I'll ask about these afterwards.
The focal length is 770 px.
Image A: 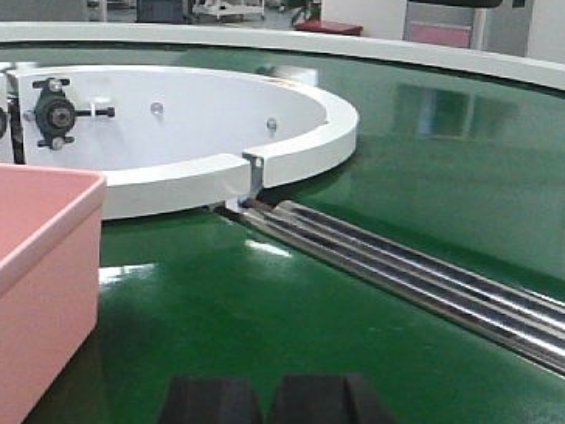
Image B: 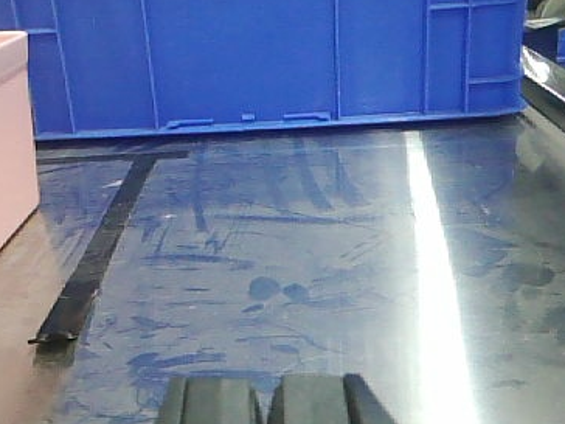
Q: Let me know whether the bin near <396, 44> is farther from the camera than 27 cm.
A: Yep.
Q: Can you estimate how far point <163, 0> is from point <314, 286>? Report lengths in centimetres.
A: Roughly 28.6 cm.
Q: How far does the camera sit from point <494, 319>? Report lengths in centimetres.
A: Roughly 31.2 cm.
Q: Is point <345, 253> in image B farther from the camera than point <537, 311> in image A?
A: Nope.
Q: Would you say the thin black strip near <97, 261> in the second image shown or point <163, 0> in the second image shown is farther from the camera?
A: Point <163, 0> in the second image shown.
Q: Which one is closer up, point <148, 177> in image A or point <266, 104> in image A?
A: Point <148, 177> in image A.
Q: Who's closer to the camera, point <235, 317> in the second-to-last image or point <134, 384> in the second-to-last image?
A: Point <134, 384> in the second-to-last image.
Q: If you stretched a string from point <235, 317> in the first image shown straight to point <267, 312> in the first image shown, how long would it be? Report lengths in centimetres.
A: Roughly 2.4 cm.
